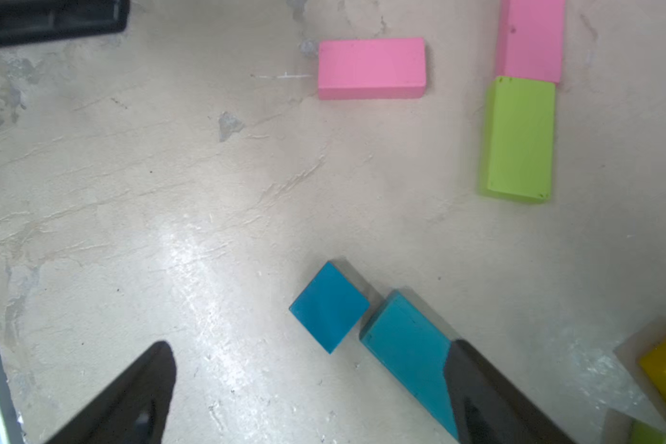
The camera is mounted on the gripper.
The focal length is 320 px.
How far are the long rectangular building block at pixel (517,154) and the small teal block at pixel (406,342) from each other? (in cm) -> ~10.5 cm
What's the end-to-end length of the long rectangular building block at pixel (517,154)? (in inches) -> ~2.4 in
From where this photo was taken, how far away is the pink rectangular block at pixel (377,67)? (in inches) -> ~7.2 in
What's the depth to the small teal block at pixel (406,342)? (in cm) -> ~15.6 cm
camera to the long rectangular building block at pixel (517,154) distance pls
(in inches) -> ~6.5 in
